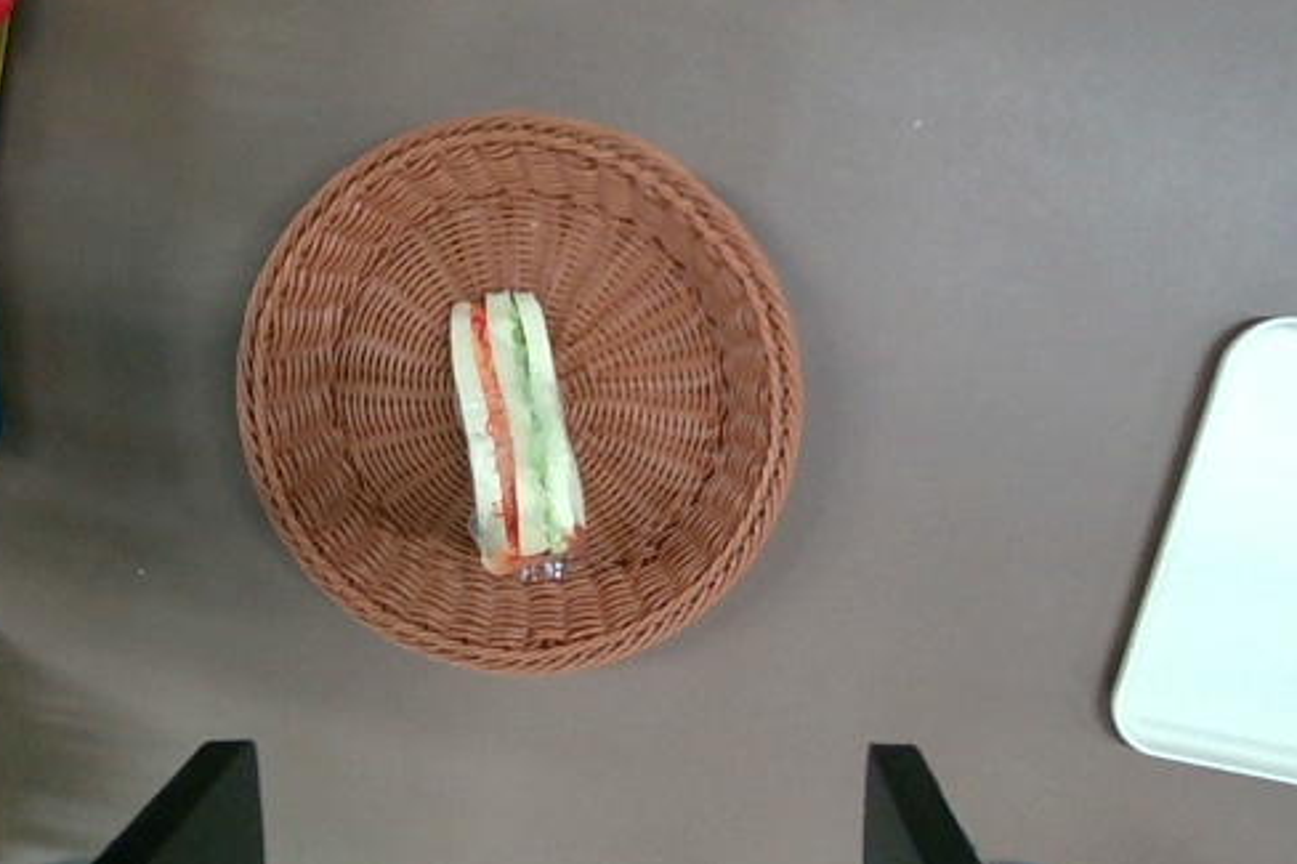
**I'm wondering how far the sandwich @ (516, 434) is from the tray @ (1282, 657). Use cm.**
46.0

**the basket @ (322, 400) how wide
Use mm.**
295

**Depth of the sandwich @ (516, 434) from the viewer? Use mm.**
508

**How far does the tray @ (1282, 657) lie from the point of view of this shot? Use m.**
0.594

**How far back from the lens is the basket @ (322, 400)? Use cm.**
57.8

